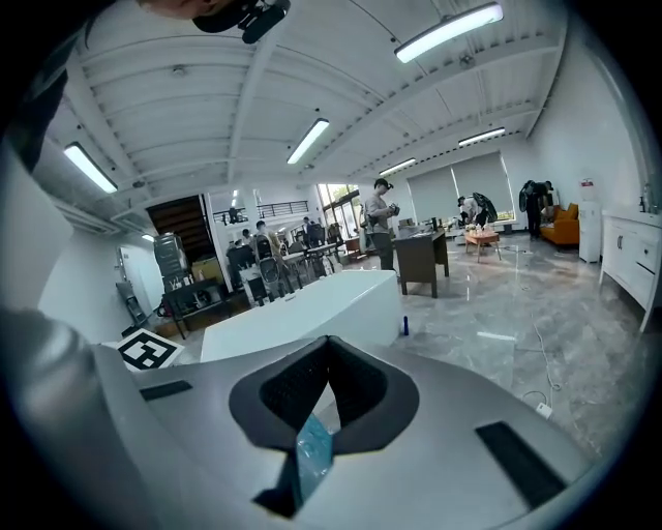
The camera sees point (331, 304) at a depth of 98 cm.
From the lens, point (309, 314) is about 92 cm away.
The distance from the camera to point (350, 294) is 106 cm.
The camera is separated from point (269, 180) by 330 cm.
